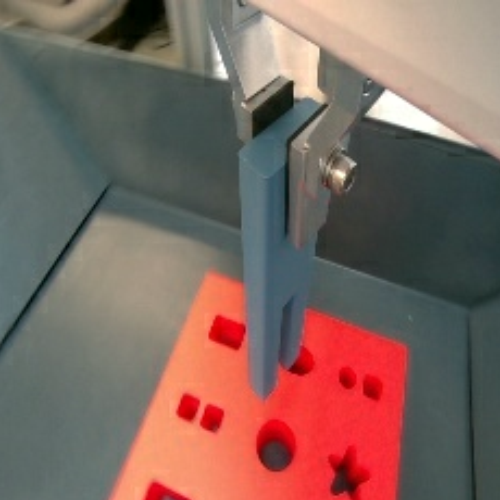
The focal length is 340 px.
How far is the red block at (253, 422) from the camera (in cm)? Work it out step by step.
Real size ≈ 23.7 cm
Edges: (145, 414), (401, 433)
Size in pixels = sqrt((401 - 145)^2 + (433 - 414)^2) = 257 px
Depth = focal length * real size / size in pixels = 340 * 23.7 / 257 = 31.4 cm
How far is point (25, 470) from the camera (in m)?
0.335
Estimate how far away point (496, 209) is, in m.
0.359
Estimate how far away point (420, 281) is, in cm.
43.6
